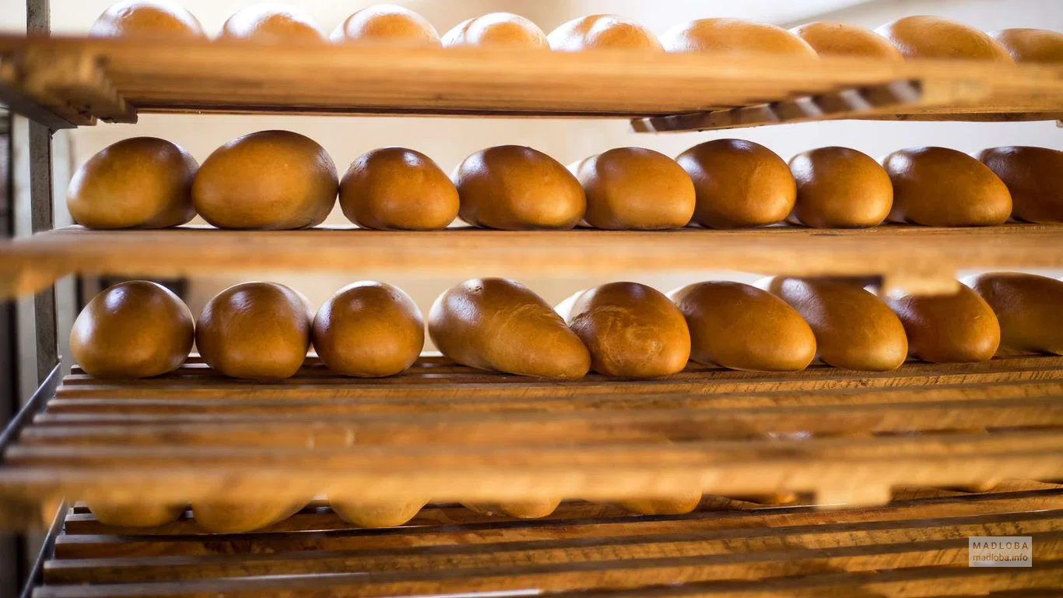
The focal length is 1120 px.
**Question:** Quick one: depth of the round bread roll at pixel x=505, y=331?
1) 113.9 inches
2) 23.2 inches
3) 67.0 inches
4) 39.5 inches
**Answer:** 4

